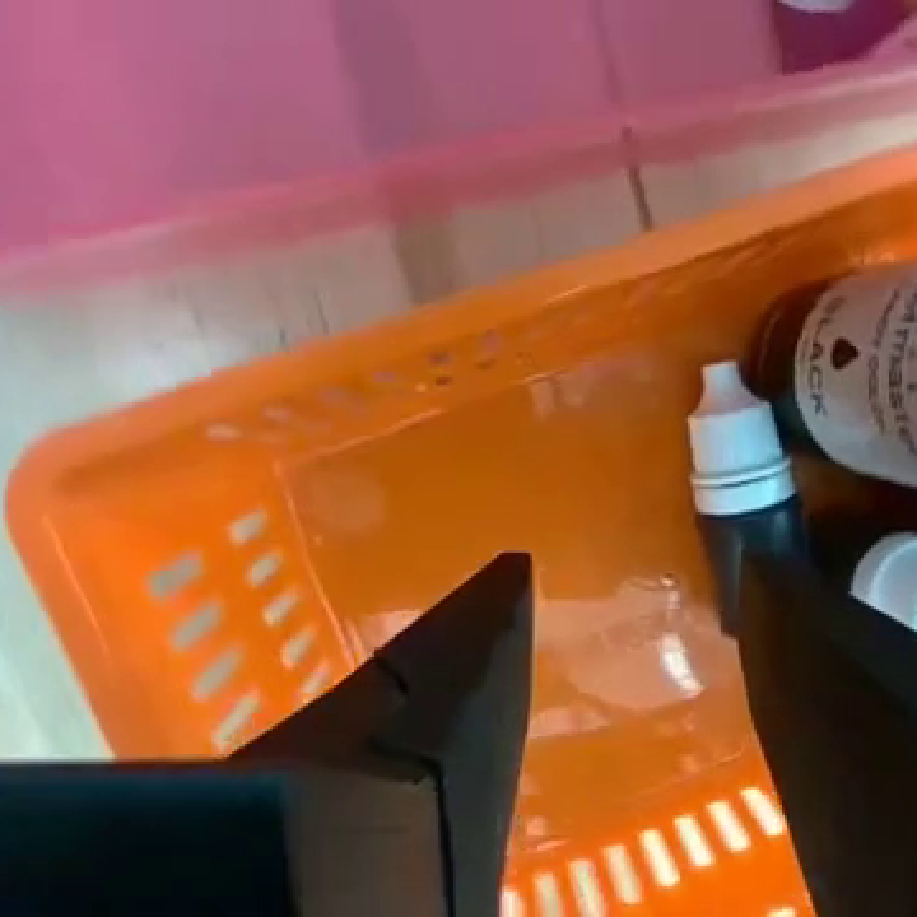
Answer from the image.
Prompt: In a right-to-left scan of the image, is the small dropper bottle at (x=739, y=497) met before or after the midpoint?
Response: Before.

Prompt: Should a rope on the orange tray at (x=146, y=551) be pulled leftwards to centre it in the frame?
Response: No.

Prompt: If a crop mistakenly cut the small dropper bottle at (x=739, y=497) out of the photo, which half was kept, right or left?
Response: Left.

